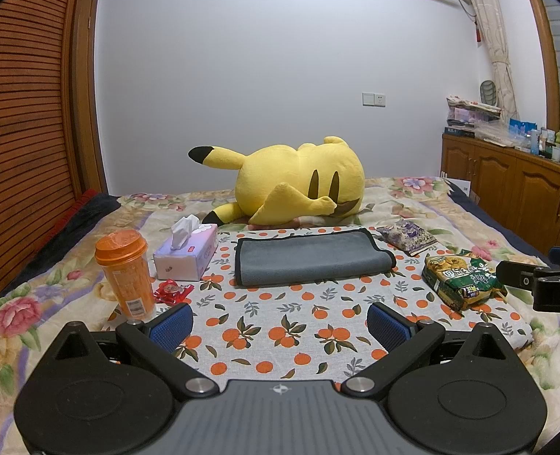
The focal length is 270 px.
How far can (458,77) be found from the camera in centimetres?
155.3

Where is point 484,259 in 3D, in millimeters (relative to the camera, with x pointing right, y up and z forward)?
(514, -73, 537)

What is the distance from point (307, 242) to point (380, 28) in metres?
1.802

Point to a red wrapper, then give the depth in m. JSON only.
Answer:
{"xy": [172, 290], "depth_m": 0.430}

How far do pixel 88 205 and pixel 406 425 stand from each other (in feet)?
3.289

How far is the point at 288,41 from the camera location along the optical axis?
1.484 metres

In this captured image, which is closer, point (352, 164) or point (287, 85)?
point (352, 164)

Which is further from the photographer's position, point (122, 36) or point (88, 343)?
point (122, 36)

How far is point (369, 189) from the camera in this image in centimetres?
103.3

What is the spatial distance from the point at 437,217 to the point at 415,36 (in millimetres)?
1621

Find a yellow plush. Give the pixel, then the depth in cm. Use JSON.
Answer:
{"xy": [290, 186], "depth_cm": 67.0}

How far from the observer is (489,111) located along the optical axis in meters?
1.342

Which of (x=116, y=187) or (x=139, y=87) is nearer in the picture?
(x=139, y=87)

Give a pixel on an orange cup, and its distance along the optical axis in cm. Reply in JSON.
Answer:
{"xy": [124, 270], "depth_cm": 32.5}

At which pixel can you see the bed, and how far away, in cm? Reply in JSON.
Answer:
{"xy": [418, 205], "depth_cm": 90.7}

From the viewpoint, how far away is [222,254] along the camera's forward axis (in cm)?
58.1

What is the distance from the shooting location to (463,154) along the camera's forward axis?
1.529m

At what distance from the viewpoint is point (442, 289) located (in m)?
0.396

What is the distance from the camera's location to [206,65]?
151.5 cm

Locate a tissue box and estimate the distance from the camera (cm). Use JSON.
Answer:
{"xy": [186, 254], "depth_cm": 46.8}

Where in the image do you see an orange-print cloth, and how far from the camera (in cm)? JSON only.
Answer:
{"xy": [279, 318], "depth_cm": 38.6}

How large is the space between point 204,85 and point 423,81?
5.073ft

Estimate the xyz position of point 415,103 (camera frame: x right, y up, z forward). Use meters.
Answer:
(0.982, 0.920, 1.653)
